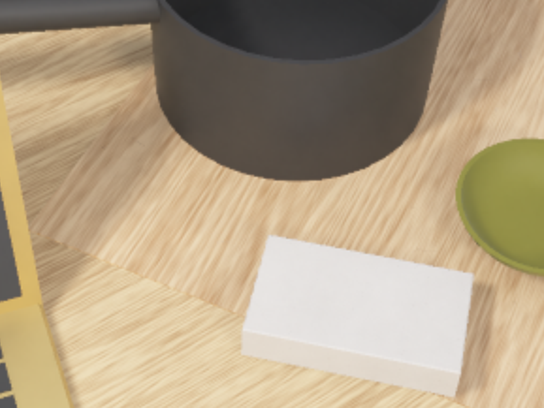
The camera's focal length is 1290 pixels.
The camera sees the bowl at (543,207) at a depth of 72cm.
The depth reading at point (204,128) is 72cm.
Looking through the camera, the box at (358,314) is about 64cm away.
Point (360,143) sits 71cm from the camera.
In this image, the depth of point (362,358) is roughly 63cm.
